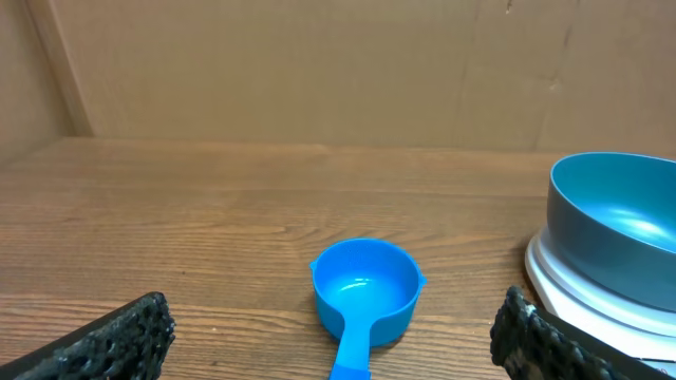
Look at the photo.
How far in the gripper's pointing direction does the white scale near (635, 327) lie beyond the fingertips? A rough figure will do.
Around 11 cm
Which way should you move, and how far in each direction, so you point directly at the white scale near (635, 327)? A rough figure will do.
22 cm right, 13 cm down
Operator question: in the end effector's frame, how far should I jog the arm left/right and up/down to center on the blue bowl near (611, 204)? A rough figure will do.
28 cm right, 9 cm down
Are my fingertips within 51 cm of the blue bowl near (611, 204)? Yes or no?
Yes
